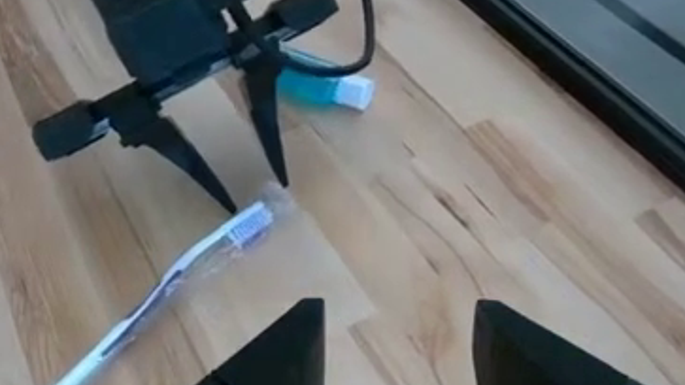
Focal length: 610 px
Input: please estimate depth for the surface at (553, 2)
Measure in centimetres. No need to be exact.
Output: About 215 centimetres
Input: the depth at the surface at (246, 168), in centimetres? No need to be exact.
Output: About 40 centimetres
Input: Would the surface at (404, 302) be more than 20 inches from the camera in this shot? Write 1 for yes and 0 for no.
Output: 0
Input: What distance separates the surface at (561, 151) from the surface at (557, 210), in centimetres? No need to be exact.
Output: About 5 centimetres
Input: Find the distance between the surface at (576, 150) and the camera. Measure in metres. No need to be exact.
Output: About 0.43 metres
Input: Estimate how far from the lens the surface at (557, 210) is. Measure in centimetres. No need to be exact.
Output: About 39 centimetres
